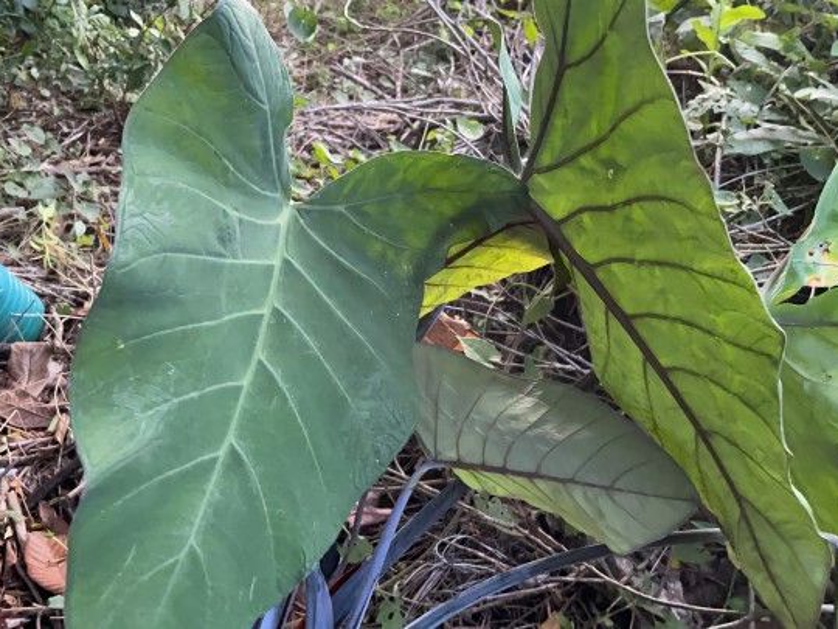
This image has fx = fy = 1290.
Prompt: What's the spatial distance between the yellowing leaf @ column 834, row 224 and the large green leaf @ column 551, row 451?
Response: 1.4 ft.

